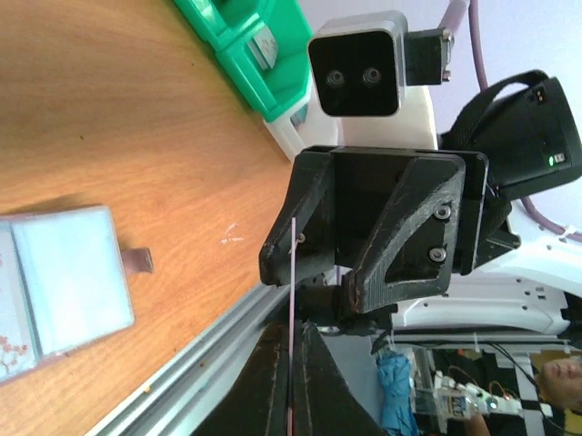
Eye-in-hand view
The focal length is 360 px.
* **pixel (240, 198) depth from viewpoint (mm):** 469
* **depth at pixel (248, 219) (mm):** 477
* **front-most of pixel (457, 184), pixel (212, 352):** pixel (457, 184)
